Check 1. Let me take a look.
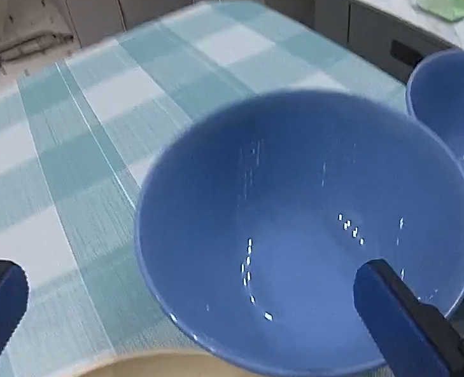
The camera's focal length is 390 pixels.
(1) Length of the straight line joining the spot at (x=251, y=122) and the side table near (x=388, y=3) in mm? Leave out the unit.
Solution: 636
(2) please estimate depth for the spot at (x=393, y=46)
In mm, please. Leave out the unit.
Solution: 705
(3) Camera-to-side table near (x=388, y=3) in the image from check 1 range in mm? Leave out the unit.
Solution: 684
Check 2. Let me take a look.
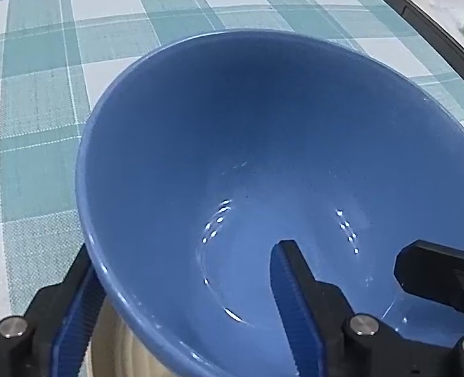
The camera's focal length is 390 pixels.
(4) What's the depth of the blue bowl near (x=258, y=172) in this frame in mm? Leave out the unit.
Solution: 196
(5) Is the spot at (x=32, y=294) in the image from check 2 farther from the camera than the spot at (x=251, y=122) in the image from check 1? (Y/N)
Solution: N
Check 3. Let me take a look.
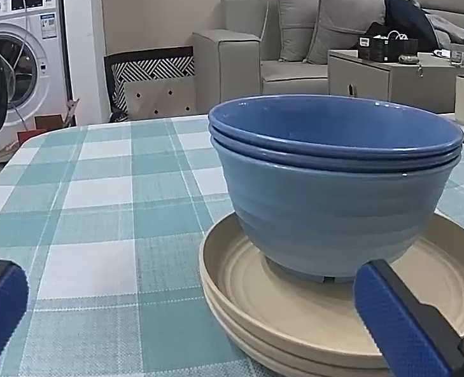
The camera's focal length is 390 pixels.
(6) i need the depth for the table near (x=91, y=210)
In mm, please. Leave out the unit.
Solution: 385
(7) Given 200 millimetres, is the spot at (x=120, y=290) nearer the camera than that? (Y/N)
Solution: N
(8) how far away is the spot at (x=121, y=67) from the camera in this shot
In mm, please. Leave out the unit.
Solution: 2125
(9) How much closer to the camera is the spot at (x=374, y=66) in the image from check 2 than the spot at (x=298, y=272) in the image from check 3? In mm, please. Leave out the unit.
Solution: 52
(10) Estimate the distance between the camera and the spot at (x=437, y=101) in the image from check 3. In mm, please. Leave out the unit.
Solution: 1096
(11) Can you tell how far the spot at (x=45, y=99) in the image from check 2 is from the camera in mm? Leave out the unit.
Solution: 281
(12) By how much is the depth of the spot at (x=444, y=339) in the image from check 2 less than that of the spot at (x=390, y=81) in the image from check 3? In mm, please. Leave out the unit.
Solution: 934
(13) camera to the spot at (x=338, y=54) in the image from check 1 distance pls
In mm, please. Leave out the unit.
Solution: 422
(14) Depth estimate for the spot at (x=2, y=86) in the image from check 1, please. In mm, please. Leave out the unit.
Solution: 1310
